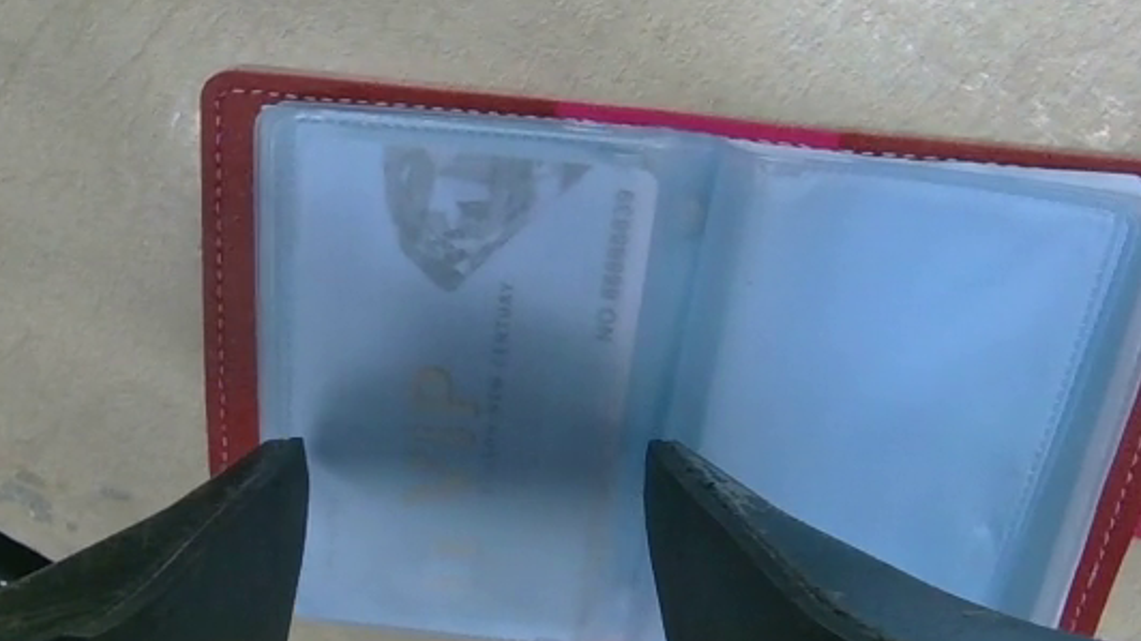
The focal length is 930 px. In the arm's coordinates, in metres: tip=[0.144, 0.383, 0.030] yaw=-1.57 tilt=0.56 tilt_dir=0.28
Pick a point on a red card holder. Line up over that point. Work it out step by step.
Red card holder: at (228, 275)
Where the gripper would land: (484, 446)
Gap right in the image ≈ -0.045 m
Gap up in the image ≈ 0.027 m
Image right, in the arm's axes = (cos(yaw), sin(yaw)) = (cos(-1.57), sin(-1.57)) = (0.001, -1.000)
Image up, in the arm's axes = (-sin(yaw), cos(yaw)) = (1.000, 0.001)
Move = gap right × image right + gap up × image up = -0.045 × (0.001, -1.000) + 0.027 × (1.000, 0.001) = (0.027, 0.045) m
Target = tip + move = (0.144, 0.383) + (0.027, 0.045) = (0.171, 0.428) m
Distance to move = √(0.027² + 0.045²) = 0.052 m
Already lined up (within 0.02 m)? 0.052 ≥ 0.02, so no
